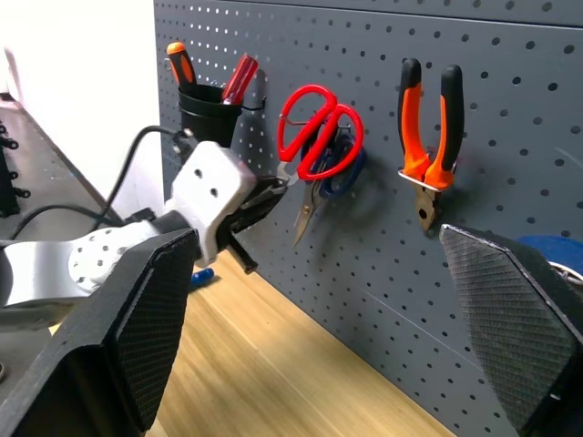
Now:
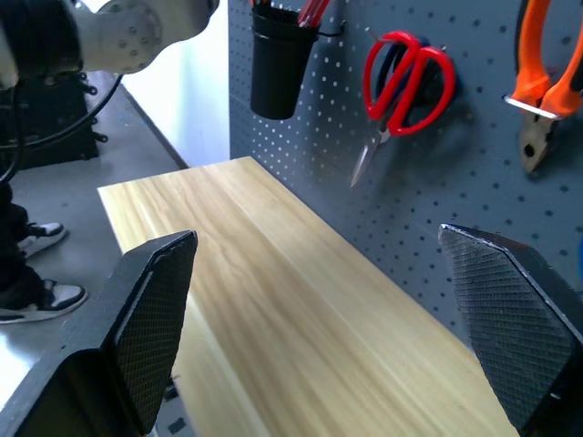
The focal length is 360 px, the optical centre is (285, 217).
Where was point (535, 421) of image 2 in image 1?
on the gripper
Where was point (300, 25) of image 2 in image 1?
[224, 101]
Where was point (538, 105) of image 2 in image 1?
[423, 179]
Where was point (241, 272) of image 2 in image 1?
hidden
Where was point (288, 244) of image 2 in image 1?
[225, 302]
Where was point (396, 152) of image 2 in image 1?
[319, 212]
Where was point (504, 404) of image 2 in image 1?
on the gripper
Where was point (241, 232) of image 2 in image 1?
hidden
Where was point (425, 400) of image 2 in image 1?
out of view
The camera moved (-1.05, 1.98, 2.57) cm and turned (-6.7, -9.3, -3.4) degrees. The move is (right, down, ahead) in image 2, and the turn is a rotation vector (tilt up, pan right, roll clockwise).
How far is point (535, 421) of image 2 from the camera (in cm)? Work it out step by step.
In image 1: it moves with the camera, so can't triangulate
Estimated depth ~ 6.7 cm
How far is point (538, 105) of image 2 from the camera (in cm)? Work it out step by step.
In image 1: (423, 179)
Lens distortion: small
With the camera's turn undone = (423, 179) rotated by (6.7, 9.3, 3.4) degrees = (502, 142)
Disparity in y = 142 - 105 = 37 px
Pixels from centre = 142 - 217 = -75 px
Depth = (focal length * move down - pixels from centre * move ahead) / disparity = (360 * 1.98 - (-75) * 2.57) / 37 = (712.8 - (-192.75)) / 37 = 905.55 / 37 = 24.5 cm
